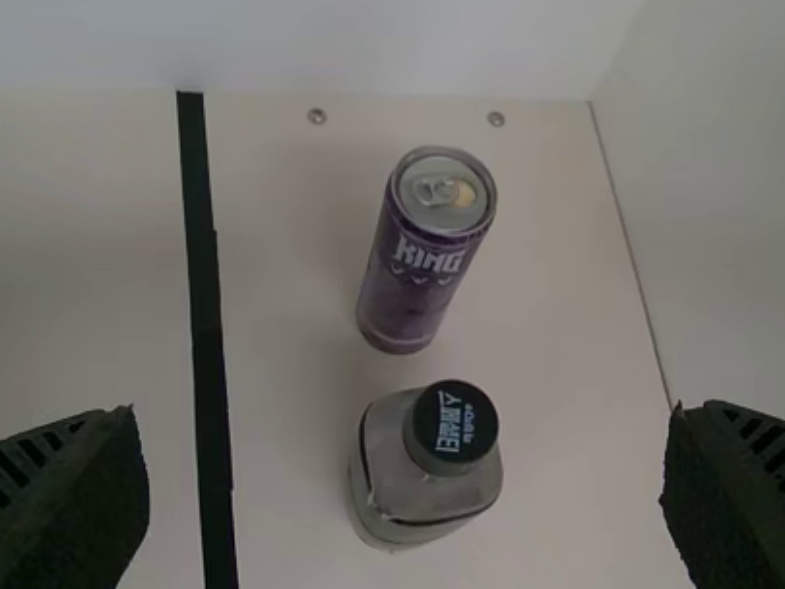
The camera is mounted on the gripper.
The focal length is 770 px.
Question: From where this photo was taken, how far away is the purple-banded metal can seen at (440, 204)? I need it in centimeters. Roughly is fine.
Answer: 38

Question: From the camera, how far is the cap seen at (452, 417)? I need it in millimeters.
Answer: 326

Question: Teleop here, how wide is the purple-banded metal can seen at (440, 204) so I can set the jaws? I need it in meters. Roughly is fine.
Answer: 0.05

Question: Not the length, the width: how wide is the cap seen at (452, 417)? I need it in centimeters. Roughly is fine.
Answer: 4

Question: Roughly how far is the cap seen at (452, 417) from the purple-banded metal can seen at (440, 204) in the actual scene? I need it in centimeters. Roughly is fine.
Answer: 12

